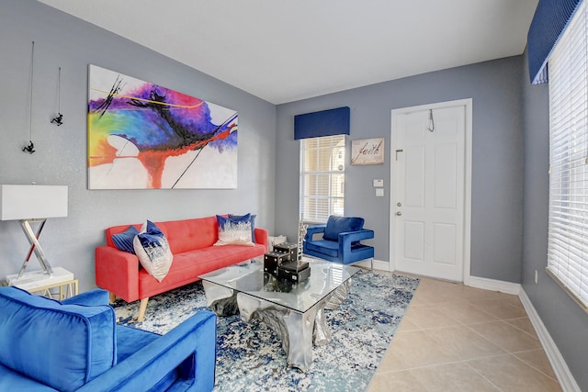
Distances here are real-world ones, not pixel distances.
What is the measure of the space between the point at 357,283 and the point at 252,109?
315cm

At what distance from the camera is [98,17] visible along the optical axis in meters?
2.52

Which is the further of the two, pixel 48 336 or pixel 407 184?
pixel 407 184

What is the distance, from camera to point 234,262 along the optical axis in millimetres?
3105

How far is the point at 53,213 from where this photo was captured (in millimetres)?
2105

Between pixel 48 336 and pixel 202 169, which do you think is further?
pixel 202 169

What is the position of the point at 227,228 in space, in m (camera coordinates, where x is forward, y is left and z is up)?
(3.50, 0.87, -0.42)

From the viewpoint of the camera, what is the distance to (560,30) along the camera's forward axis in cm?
161

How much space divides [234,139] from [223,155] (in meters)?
0.34

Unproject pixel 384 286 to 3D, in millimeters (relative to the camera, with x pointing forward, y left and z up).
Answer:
(3219, -1087, -1093)

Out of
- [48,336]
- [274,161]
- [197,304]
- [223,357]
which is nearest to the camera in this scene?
[48,336]

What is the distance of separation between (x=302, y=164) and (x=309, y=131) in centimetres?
59

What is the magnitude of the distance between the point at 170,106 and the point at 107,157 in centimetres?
97

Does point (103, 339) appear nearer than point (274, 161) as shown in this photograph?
Yes

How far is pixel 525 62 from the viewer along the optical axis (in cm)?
293

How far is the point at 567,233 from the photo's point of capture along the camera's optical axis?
1771mm

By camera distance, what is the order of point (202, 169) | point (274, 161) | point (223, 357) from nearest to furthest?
point (223, 357), point (202, 169), point (274, 161)

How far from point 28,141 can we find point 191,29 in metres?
1.76

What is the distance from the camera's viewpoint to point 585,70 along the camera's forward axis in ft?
5.09

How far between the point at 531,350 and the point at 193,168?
12.3 ft

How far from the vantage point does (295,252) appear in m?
2.32

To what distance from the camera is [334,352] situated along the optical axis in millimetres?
1938

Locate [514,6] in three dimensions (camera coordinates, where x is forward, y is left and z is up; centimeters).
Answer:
(229, -188, 161)
